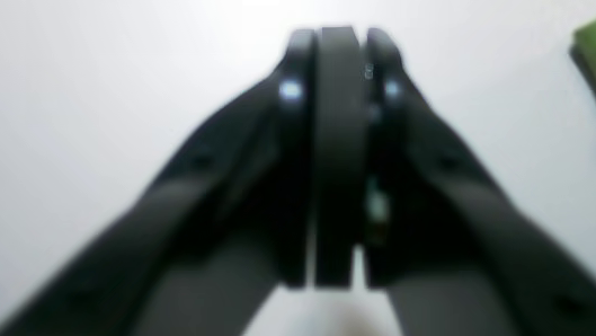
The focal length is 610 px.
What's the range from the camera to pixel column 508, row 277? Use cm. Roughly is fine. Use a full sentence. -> The z-distance from the camera to pixel column 508, row 277 is 7 centimetres.
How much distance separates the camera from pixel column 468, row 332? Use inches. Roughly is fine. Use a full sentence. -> Looking through the camera, pixel column 468, row 332 is about 3 inches away.
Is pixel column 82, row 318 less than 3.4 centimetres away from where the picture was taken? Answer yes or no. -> no
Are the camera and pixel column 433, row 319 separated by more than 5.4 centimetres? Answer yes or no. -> yes
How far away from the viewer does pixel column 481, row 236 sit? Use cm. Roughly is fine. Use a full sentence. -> The z-distance from the camera to pixel column 481, row 236 is 7 centimetres.
